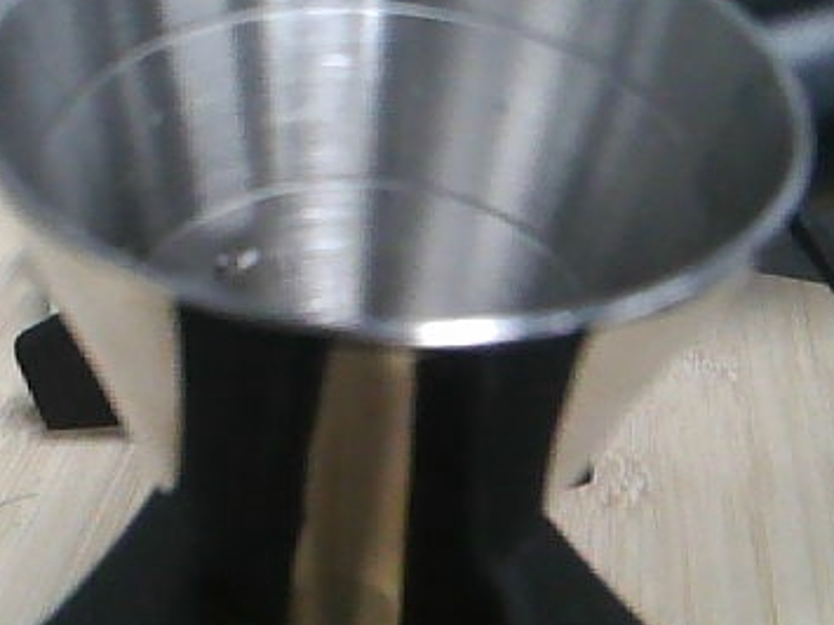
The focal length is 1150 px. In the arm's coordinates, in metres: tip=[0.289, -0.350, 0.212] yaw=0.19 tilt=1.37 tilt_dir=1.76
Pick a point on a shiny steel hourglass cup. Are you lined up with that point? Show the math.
Shiny steel hourglass cup: pixel (388, 111)
Spot straight below the gripper: (338, 510)
Gap right in the image ~ 0.002 m
Gap up in the image ~ -0.001 m
Image right, in the arm's axes = (cos(yaw), sin(yaw)) = (cos(0.19), sin(0.19)) = (0.982, 0.189)
Image up, in the arm's axes = (-sin(yaw), cos(yaw)) = (-0.189, 0.982)
Move = gap right * image right + gap up * image up = 0.002 * (0.982, 0.189) + (-0.001) * (-0.189, 0.982) = (0.002, -0.001) m
New position = tip + move = (0.289, -0.350) + (0.002, -0.001) = (0.291, -0.351) m
Length of the move = sqrt(0.002**2 + (-0.001)**2) = 0.002 m
Lined up (within 0.02 m)? 0.002 < 0.02, so yes
